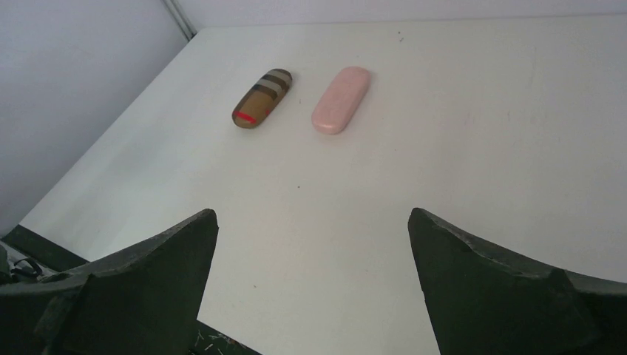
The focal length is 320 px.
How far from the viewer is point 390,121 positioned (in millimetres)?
538

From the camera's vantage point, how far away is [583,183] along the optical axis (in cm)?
39.2

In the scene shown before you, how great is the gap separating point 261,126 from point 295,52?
235 mm

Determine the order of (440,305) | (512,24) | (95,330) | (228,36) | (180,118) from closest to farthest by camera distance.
(95,330)
(440,305)
(512,24)
(180,118)
(228,36)

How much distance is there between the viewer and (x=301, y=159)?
1.785 ft

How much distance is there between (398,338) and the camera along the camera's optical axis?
0.352 m

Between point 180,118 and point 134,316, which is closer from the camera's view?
point 134,316

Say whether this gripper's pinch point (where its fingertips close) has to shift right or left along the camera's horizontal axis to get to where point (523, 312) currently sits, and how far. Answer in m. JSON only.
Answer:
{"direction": "right", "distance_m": 0.047}

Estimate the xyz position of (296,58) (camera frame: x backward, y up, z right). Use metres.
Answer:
(-0.730, 0.275, -0.045)

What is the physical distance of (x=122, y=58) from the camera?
0.843 m

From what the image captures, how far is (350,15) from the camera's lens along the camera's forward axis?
2.462 ft

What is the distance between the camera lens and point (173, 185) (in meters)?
0.595

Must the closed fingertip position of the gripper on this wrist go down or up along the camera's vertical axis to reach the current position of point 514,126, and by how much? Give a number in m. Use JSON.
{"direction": "up", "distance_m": 0.093}

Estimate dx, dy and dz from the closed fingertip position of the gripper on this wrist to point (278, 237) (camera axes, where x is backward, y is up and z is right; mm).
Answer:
(-319, -71, -54)

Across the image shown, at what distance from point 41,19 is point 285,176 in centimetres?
66.5

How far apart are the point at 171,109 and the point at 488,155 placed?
670 mm

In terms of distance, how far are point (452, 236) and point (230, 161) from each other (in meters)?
0.527

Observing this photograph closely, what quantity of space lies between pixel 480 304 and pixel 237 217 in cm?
45.9

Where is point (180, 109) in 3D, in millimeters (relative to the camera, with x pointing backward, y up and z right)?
(-735, 158, -317)

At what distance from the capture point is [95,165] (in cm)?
70.1

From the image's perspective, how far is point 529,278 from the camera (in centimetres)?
7.1

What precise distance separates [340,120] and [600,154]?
14.09 inches

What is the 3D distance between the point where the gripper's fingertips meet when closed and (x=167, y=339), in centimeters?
7.6

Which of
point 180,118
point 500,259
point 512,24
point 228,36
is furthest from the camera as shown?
point 228,36

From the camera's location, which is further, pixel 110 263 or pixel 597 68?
pixel 597 68

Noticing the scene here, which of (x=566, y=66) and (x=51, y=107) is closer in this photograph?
(x=566, y=66)

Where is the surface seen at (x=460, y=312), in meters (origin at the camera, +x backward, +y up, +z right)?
(-0.097, -0.042, 0.044)
